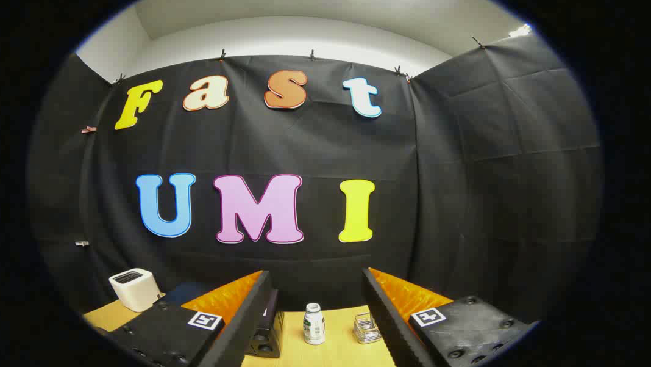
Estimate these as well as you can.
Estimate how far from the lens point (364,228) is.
About 853 mm.
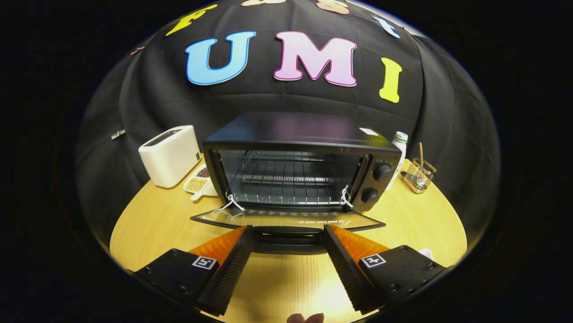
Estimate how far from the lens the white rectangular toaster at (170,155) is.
About 294 mm.
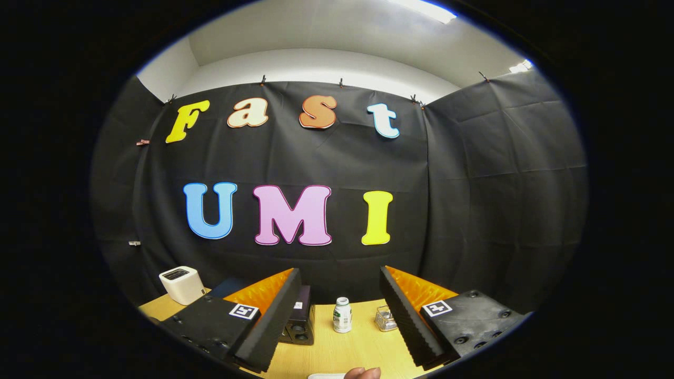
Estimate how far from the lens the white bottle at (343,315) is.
About 397 mm.
